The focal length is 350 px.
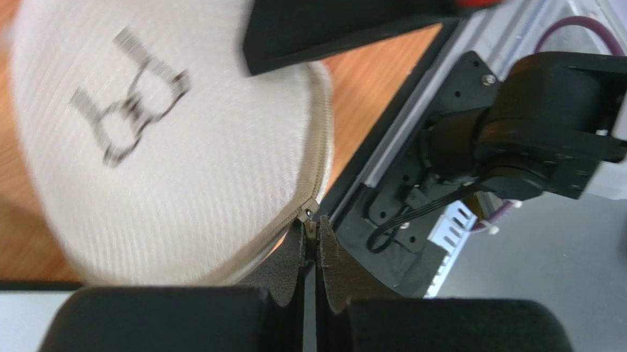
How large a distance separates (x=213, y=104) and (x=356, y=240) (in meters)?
0.203

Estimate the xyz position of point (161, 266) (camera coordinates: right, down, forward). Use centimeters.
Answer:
(-6.5, 3.9, 14.8)

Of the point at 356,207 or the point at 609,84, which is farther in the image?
the point at 356,207

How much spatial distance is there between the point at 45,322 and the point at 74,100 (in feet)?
0.410

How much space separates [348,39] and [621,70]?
0.180 m

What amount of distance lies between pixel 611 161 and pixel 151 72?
22.4 centimetres

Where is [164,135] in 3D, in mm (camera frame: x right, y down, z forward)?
(-60, -16, 138)

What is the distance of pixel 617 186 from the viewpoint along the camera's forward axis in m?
0.188

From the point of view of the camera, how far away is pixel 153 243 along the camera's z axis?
145 mm

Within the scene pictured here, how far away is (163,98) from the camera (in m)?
0.137

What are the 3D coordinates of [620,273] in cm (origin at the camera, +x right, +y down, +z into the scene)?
(41.1, 13.0, 45.6)

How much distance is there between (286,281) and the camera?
0.080 meters

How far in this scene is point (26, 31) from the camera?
0.465ft

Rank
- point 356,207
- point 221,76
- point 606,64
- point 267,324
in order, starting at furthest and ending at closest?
point 356,207, point 606,64, point 221,76, point 267,324

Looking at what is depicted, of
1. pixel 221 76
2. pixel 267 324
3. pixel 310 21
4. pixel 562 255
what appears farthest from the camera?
pixel 562 255

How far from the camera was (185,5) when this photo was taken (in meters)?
0.130

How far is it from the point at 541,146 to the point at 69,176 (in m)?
0.237

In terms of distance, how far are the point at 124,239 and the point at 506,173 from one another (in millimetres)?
212

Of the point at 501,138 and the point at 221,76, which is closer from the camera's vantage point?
the point at 221,76

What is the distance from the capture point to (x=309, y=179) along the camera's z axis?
5.14 inches

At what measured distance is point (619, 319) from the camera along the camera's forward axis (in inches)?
17.99

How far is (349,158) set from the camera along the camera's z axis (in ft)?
0.989

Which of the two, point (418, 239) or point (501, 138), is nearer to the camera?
point (501, 138)
